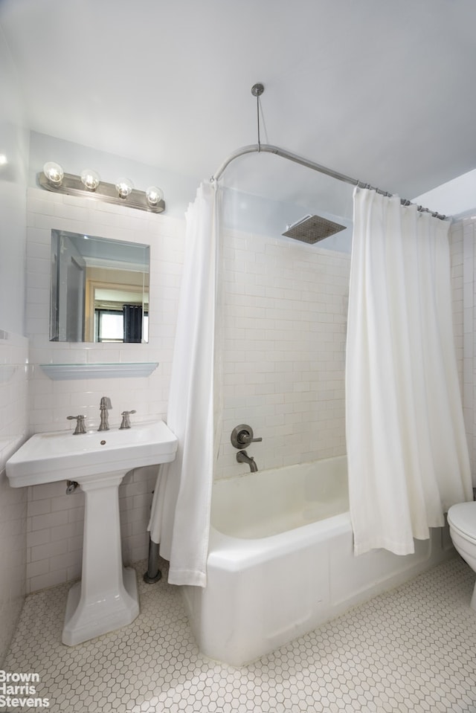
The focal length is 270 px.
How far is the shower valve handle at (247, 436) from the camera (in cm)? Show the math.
Edges: (235, 449), (261, 437)
Real span ≈ 19.6 cm
Apparent span = √((261 − 235)² + (449 − 437)²) = 29 px
Distance = focal length × real span ÷ apparent span = 270 × 19.6 ÷ 29 = 182.5 cm
